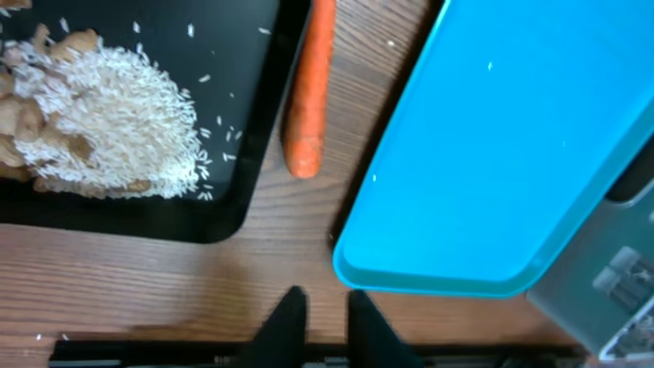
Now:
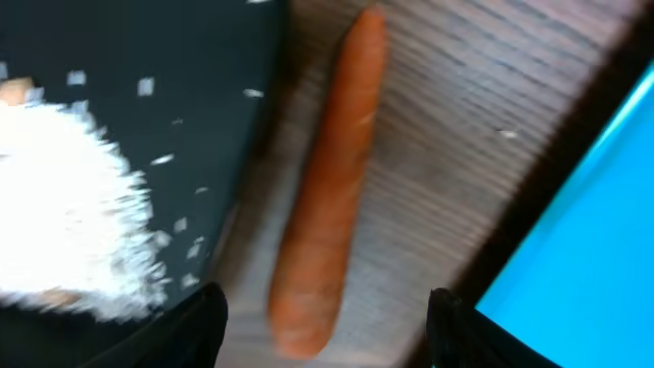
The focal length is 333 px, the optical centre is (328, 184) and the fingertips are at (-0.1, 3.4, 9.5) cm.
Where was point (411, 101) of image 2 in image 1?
[346, 30]
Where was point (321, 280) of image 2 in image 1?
[317, 129]
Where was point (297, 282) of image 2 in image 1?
[306, 131]
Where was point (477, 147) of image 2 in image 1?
[378, 52]
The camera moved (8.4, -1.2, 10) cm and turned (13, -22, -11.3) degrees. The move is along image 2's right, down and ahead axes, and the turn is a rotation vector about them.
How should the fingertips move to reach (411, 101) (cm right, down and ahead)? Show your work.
In image 1: (346, 30)
Lens distortion: small
Without the rotation = (346, 30) rotated by (-13, 22, 11.3) degrees = (502, 122)
Parallax in x = 502 - 411 = 91 px
Pixels from centre = 502 - 328 = 174 px
Depth = (focal length · move right - pixels from centre · move ahead) / parallax = (333 · 8.4 - 174 · 10) / 91 = (2797.2 - 1740) / 91 = 1057.2 / 91 = 11.6 cm
Right of the camera = (x - centre x) · depth / focal length = (411 - 328) · 11.6 / 333 = 2.9 cm
Down from the camera = (y - centre y) · depth / focal length = (101 - 184) · 11.6 / 333 = -2.9 cm
From the fingertips = (right, down, depth) - fingertips = (2.9, -2.9, 11.6) - (-0.1, 3.4, 9.5) = (3.0, -6.3, 2.1) cm
Is that point where the fingertips would close? no
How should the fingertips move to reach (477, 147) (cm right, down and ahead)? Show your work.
In image 1: (378, 52)
Lens distortion: small
Without the rotation = (378, 52) rotated by (-13, 22, 11.3) degrees = (537, 147)
Parallax in x = 537 - 477 = 60 px
Pixels from centre = 537 - 328 = 209 px
Depth = (focal length · move right - pixels from centre · move ahead) / parallax = (333 · 8.4 - 209 · 10) / 60 = (2797.2 - 2090) / 60 = 707.2 / 60 = 11.8 cm
Right of the camera = (x - centre x) · depth / focal length = (477 - 328) · 11.8 / 333 = 5.3 cm
Down from the camera = (y - centre y) · depth / focal length = (147 - 184) · 11.8 / 333 = -1.3 cm
From the fingertips = (right, down, depth) - fingertips = (5.3, -1.3, 11.8) - (-0.1, 3.4, 9.5) = (5.4, -4.7, 2.3) cm
Is that point where the fingertips would close? no
